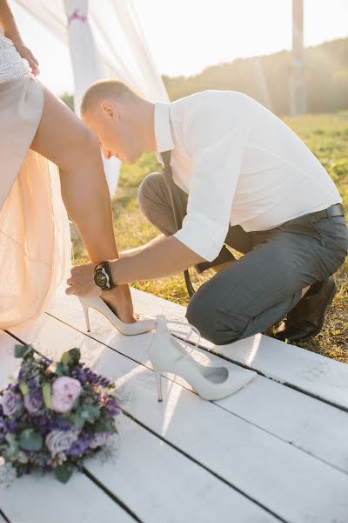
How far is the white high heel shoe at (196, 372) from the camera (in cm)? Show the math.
Opposite edges: (156, 317), (255, 377)
Real size across the line of sight ≈ 31.3 cm
Apparent size = √((255 - 156)² + (377 - 317)²) = 116 px
Focal length ≈ 560 px
Distance from the camera = focal length · real size / apparent size = 560 · 31.3 / 116 = 151.1 cm
